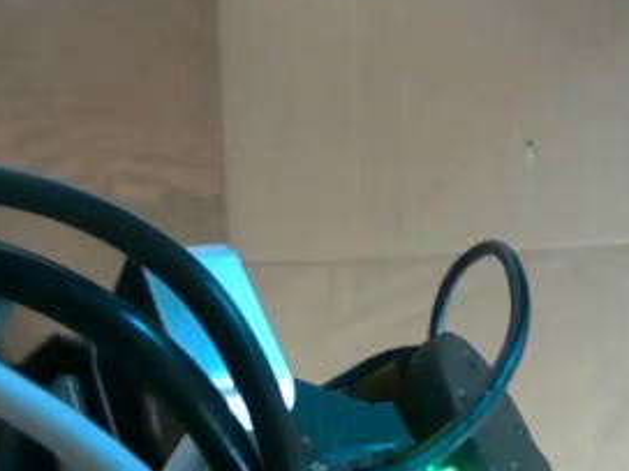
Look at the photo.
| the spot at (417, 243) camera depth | 88.4 centimetres |
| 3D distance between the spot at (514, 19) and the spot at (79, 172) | 51.9 centimetres |
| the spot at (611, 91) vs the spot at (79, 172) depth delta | 20.0 centimetres |
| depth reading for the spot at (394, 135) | 89.3 centimetres |
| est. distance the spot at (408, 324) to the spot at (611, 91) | 34.4 centimetres |
